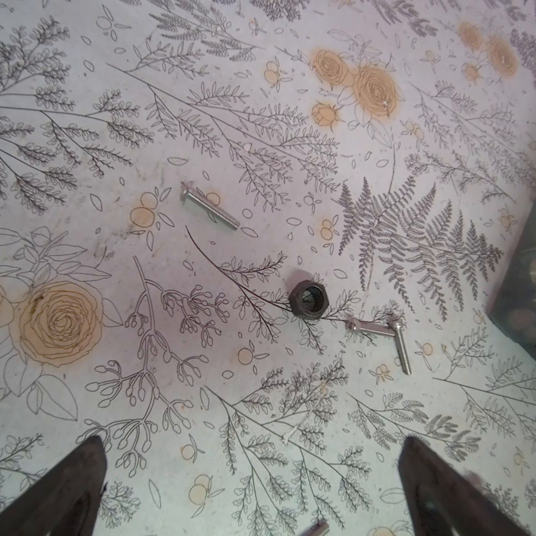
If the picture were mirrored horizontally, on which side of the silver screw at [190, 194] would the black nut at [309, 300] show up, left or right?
left

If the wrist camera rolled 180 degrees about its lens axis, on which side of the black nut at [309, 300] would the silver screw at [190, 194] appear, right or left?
right

